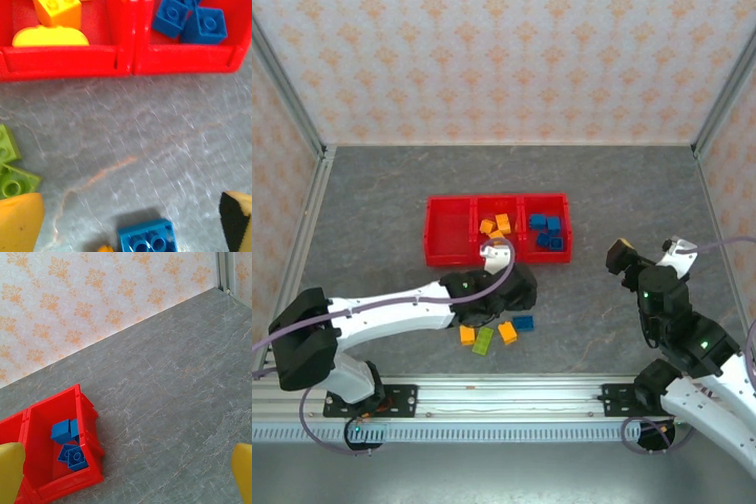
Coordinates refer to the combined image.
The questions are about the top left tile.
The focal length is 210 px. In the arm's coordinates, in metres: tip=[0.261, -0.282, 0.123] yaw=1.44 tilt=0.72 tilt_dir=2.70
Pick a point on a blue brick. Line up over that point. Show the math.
Blue brick: at (147, 238)
Spot straight below the gripper: (101, 188)
Gap right in the picture ≈ 0.040 m
Gap up in the picture ≈ -0.043 m
Picture right, in the arm's axes = (cos(yaw), sin(yaw)) = (cos(1.44), sin(1.44)) = (0.130, 0.991)
Picture up, in the arm's axes = (-sin(yaw), cos(yaw)) = (-0.991, 0.130)
Move = gap right × picture right + gap up × picture up = 0.040 × (0.130, 0.991) + (-0.043) × (-0.991, 0.130) = (0.048, 0.034) m
Target = tip + move = (0.261, -0.282) + (0.048, 0.034) = (0.309, -0.248) m
Distance to move = √(0.048² + 0.034²) = 0.059 m
Lined up before moving (within 0.02 m)? 0.059 ≥ 0.02, so no
